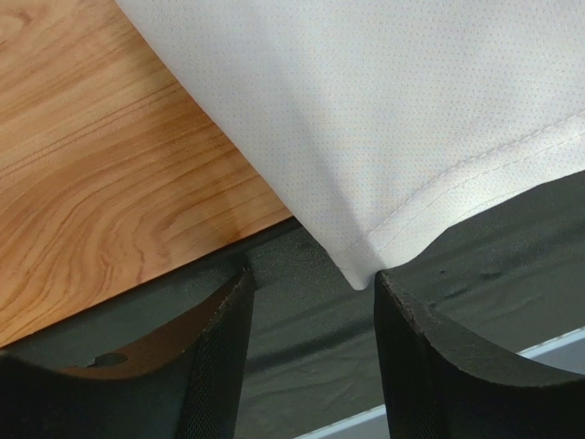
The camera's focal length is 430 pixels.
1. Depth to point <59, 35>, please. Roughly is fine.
103 mm
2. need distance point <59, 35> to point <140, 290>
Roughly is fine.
84 mm
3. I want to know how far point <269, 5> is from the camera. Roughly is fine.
101 mm
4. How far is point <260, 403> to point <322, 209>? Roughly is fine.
113 mm
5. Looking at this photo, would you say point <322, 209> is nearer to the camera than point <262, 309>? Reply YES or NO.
YES
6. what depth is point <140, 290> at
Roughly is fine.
151 mm
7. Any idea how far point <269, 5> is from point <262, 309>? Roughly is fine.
104 mm
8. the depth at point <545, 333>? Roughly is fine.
190 mm
